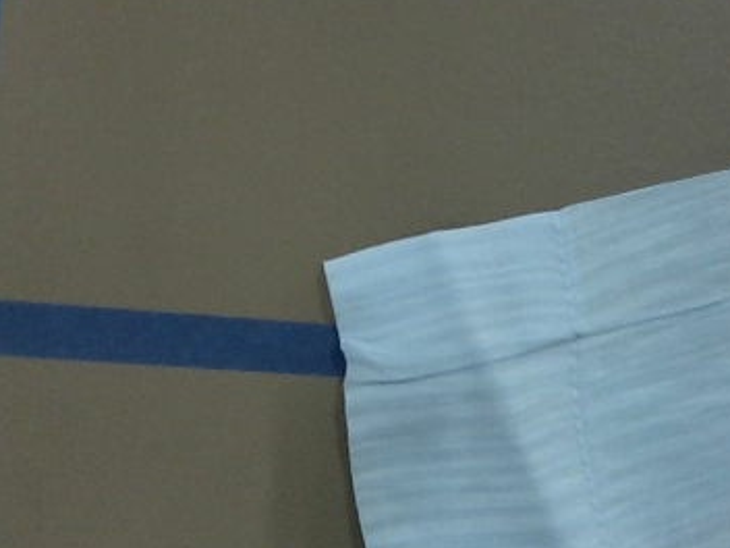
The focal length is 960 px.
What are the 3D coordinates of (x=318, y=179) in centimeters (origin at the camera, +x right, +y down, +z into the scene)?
(-0.9, -1.8, 18.8)

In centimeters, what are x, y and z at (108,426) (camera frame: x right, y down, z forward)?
(-4.7, 2.8, 17.7)

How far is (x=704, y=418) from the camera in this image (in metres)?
0.20

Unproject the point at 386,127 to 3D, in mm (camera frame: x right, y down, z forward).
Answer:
(4, -29, 192)

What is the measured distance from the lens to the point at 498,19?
0.20 metres

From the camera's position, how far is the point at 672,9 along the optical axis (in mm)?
205

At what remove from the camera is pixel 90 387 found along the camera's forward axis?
177mm

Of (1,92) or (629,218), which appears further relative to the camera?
(629,218)

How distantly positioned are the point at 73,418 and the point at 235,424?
0.095 feet

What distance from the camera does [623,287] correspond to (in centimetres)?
19.7

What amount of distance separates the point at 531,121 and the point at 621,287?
0.04m

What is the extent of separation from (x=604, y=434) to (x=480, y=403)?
0.03 metres

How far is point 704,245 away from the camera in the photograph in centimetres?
20.1

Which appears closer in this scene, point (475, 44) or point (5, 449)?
point (5, 449)

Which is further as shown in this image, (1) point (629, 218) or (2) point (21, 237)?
(1) point (629, 218)

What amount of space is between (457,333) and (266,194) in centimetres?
4.6

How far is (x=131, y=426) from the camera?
0.18 metres

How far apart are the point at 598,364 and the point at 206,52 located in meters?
0.10

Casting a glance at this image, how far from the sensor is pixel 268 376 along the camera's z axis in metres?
0.18

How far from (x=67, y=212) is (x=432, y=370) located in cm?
7.5

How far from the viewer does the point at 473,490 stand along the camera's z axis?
188 millimetres
